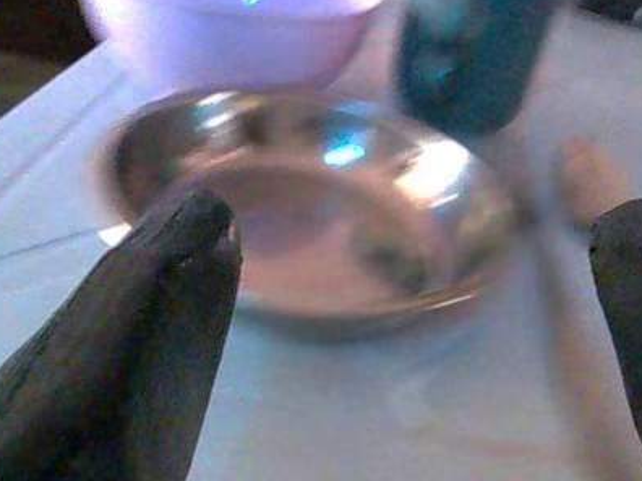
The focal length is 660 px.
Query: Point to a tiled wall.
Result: Tiled wall not found
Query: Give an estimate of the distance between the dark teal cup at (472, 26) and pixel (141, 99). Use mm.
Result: About 157 millimeters
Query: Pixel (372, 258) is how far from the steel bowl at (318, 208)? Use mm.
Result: About 30 millimeters
